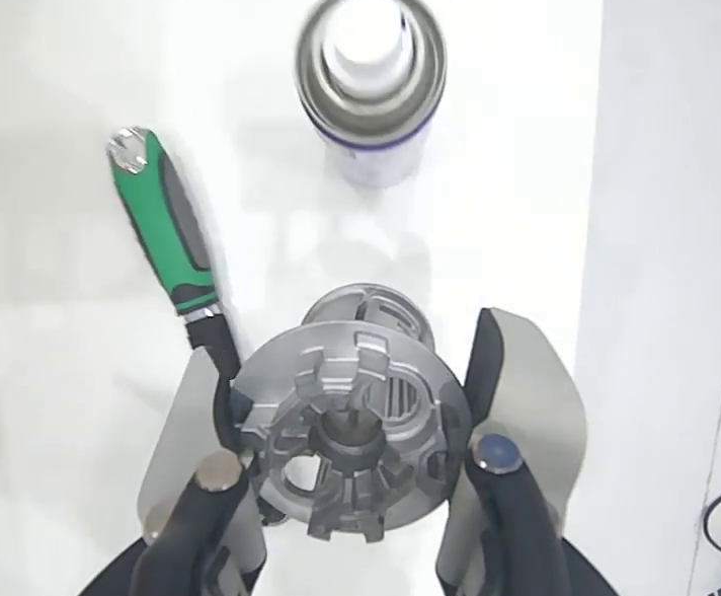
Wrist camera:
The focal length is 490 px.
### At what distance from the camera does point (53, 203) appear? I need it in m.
0.252 m

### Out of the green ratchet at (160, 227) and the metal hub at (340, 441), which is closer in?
the metal hub

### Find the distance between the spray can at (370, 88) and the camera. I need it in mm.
133 mm

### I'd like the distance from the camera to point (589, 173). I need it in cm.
23.2 cm

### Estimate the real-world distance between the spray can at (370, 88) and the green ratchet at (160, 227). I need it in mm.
134 mm

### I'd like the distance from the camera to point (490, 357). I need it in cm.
10.6 cm

